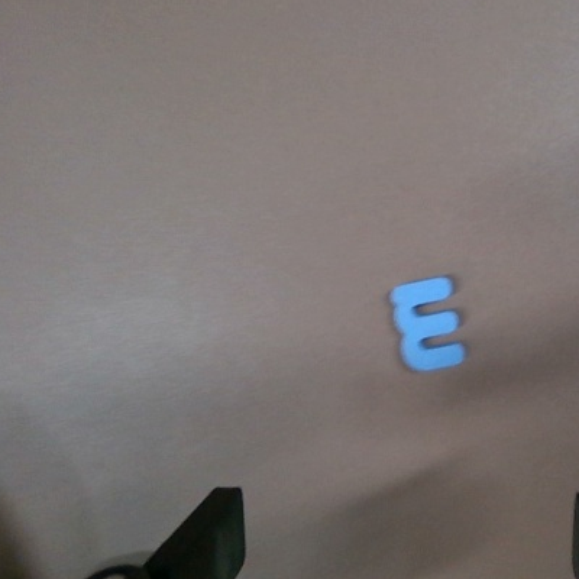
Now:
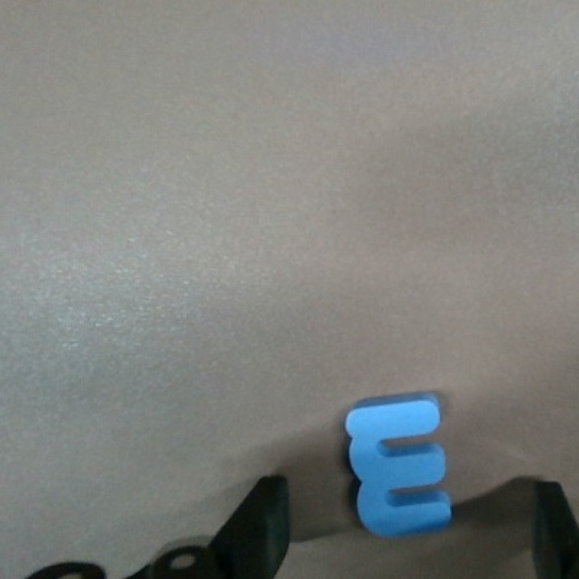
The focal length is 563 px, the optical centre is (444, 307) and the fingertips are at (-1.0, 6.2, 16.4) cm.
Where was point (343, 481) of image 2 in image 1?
[390, 338]
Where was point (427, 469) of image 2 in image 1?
[445, 323]
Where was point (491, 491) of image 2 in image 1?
[489, 339]
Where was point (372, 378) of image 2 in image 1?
[407, 268]
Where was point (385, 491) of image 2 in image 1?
[417, 340]
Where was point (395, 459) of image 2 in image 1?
[424, 318]
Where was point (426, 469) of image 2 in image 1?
[444, 323]
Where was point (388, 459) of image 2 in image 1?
[419, 318]
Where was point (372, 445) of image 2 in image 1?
[408, 309]
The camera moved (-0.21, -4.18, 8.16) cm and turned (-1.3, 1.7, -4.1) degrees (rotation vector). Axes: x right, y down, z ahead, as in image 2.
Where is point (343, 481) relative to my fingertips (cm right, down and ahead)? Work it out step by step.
Match in image 1: (390, 338)
Lens distortion: small
Corrected for the turn = (390, 338) rotated by (1.3, -1.7, 4.1) degrees = (372, 321)
Shift in y = 321 − 481 = -160 px
Pixels from centre = 321 − 307 = 14 px
Depth = (focal length × move down − pixels from centre × move ahead) / shift = (563 × (-4.18) − 14 × 8.16) / (-160) = (-2353.34 − 114.24) / (-160) = -2467.58 / (-160) = 15.4 cm
Right of the camera = (x − centre x) × depth / focal length = (343 − 444) × 15.4 / 563 = -2.8 cm
Down from the camera = (y − centre y) × depth / focal length = (481 − 307) × 15.4 / 563 = 4.8 cm
From the fingertips = (right, down, depth) − fingertips = (-2.8, 4.8, 15.4) − (-1.0, 6.2, 16.4) = (-1.8, -1.4, -1.0) cm
Between the fingers? maybe
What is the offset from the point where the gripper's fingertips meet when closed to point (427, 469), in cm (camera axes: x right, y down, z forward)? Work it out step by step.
Match in image 1: (445, 323)
Lens distortion: small
Corrected for the turn = (445, 323) rotated by (1.3, -1.7, 4.1) degrees = (428, 310)
Shift in y = 310 − 469 = -159 px
Pixels from centre = 310 − 307 = 3 px
Depth = (focal length × move down − pixels from centre × move ahead) / shift = (563 × (-4.18) − 3 × 8.16) / (-159) = (-2353.34 − 24.48) / (-159) = -2377.82 / (-159) = 15.0 cm
Right of the camera = (x − centre x) × depth / focal length = (427 − 444) × 15.0 / 563 = -0.5 cm
Down from the camera = (y − centre y) × depth / focal length = (469 − 307) × 15.0 / 563 = 4.3 cm
From the fingertips = (right, down, depth) − fingertips = (-0.5, 4.3, 15.0) − (-1.0, 6.2, 16.4) = (0.5, -1.9, -1.4) cm
Between the fingers? no
